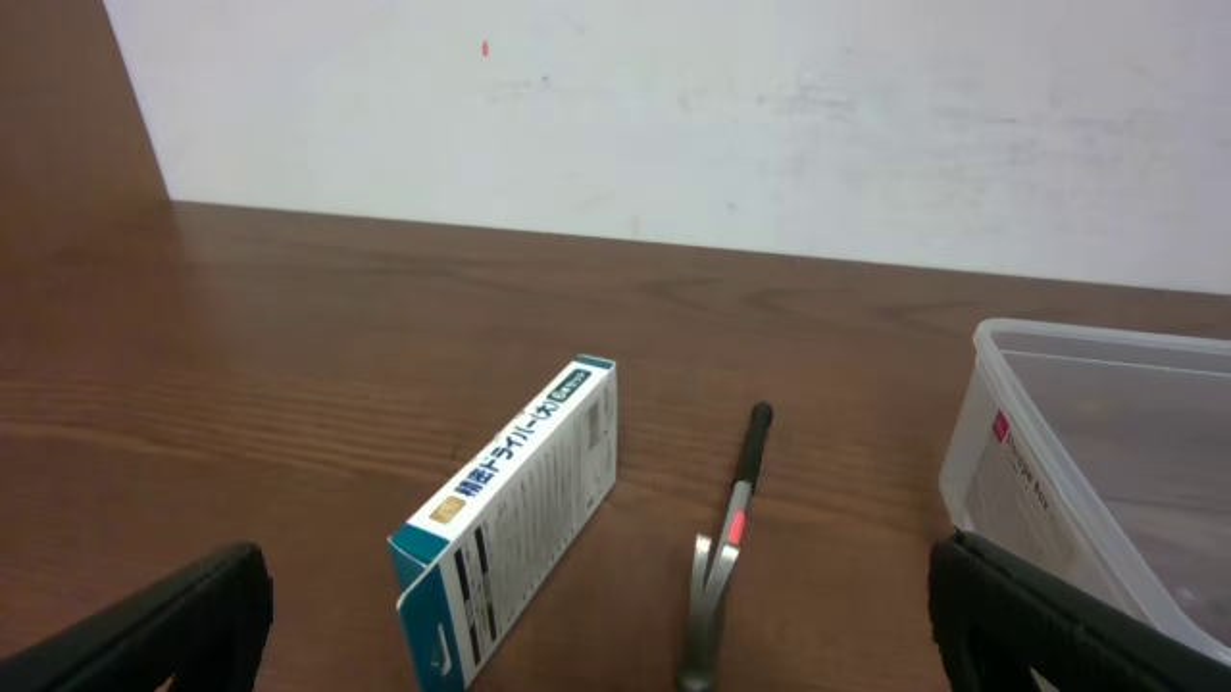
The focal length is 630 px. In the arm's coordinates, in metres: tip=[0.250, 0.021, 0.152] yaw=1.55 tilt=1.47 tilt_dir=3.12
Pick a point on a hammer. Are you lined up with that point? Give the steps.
Hammer: pixel (731, 539)
Where the gripper would land if it went straight down: below the picture
Gap right in the picture: about 0.064 m
Gap up in the picture: about 0.143 m
Picture right, in the arm's axes = (cos(yaw), sin(yaw)) = (cos(1.55), sin(1.55)) = (0.021, 1.000)
Picture up, in the arm's axes = (-sin(yaw), cos(yaw)) = (-1.000, 0.021)
Move = gap right * picture right + gap up * picture up = 0.064 * (0.021, 1.000) + 0.143 * (-1.000, 0.021) = (-0.142, 0.067) m
New position = tip + move = (0.250, 0.021) + (-0.142, 0.067) = (0.108, 0.088) m
Distance to move = sqrt((-0.142)^2 + 0.067^2) = 0.157 m
Lined up (within 0.02 m)? 0.157 >= 0.02, so no
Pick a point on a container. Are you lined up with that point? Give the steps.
Container: pixel (1097, 345)
Where the gripper would land if it went straight down: below the picture
Gap right in the picture: about 0.230 m
Gap up in the picture: about 0.188 m
Picture right, in the arm's axes = (cos(yaw), sin(yaw)) = (cos(1.55), sin(1.55)) = (0.021, 1.000)
Picture up, in the arm's axes = (-sin(yaw), cos(yaw)) = (-1.000, 0.021)
Move = gap right * picture right + gap up * picture up = 0.230 * (0.021, 1.000) + 0.188 * (-1.000, 0.021) = (-0.183, 0.234) m
New position = tip + move = (0.250, 0.021) + (-0.183, 0.234) = (0.067, 0.255) m
Distance to move = sqrt((-0.183)^2 + 0.234^2) = 0.297 m
Lined up (within 0.02 m)? 0.297 >= 0.02, so no
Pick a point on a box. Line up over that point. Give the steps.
Box: pixel (514, 518)
Where the gripper would land if it went straight down: below the picture
Gap right in the picture: about -0.034 m
Gap up in the picture: about 0.109 m
Picture right, in the arm's axes = (cos(yaw), sin(yaw)) = (cos(1.55), sin(1.55)) = (0.021, 1.000)
Picture up, in the arm's axes = (-sin(yaw), cos(yaw)) = (-1.000, 0.021)
Move = gap right * picture right + gap up * picture up = -0.034 * (0.021, 1.000) + 0.109 * (-1.000, 0.021) = (-0.110, -0.032) m
New position = tip + move = (0.250, 0.021) + (-0.110, -0.032) = (0.140, -0.011) m
Distance to move = sqrt((-0.110)^2 + (-0.032)^2) = 0.115 m
Already lined up (within 0.02 m)? 0.115 >= 0.02, so no
